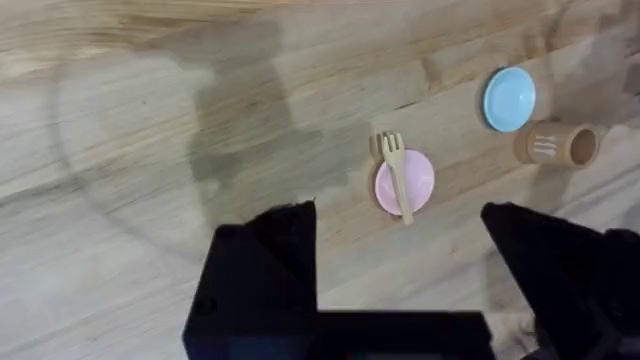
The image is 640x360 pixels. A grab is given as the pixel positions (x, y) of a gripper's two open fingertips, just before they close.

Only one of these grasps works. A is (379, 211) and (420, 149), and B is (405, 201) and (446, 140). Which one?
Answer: A

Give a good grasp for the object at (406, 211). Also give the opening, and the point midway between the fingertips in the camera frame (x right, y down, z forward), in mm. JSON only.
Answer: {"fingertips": [[382, 214], [410, 144]], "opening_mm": 90, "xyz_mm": [95, -5, 437]}

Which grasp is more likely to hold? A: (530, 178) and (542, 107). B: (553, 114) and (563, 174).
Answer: B

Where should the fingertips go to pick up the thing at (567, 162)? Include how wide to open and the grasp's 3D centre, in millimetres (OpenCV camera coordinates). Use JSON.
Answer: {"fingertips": [[554, 173], [568, 114]], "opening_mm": 78, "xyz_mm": [319, -51, 475]}

